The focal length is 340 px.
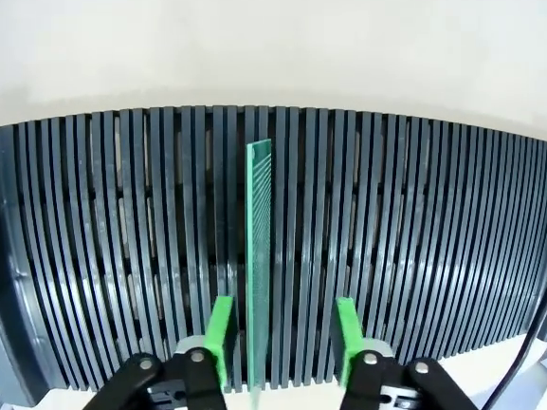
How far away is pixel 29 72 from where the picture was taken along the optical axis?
0.158 m

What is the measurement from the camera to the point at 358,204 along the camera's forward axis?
18.8 centimetres

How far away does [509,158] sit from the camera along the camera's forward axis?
0.655 feet

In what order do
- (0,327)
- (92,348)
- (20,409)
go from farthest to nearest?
1. (20,409)
2. (92,348)
3. (0,327)

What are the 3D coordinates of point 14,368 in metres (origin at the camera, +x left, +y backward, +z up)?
(0.162, -0.149, -0.098)

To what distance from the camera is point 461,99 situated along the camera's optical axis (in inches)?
8.17

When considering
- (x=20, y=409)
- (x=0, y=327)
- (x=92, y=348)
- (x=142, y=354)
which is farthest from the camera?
(x=20, y=409)

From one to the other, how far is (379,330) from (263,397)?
10.3cm

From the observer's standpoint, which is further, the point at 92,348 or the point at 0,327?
the point at 92,348

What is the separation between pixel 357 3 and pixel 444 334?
24.2 cm

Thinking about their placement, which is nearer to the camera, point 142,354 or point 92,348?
point 142,354

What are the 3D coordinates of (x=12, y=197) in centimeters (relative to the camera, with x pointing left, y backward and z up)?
(14.7, -15.2, 0.6)

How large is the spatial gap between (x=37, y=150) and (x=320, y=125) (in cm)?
15.4

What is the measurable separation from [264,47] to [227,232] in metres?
0.107

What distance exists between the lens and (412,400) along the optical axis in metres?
0.089

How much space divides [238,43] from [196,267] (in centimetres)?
12.7

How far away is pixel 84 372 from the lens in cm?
18.4

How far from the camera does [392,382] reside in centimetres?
9.3

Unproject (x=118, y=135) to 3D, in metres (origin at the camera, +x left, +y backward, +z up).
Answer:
(0.081, -0.163, 0.037)

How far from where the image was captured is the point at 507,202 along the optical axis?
21.0 centimetres

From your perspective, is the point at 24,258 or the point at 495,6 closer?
the point at 24,258

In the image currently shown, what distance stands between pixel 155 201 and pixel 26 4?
161 millimetres

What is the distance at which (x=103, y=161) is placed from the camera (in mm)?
161
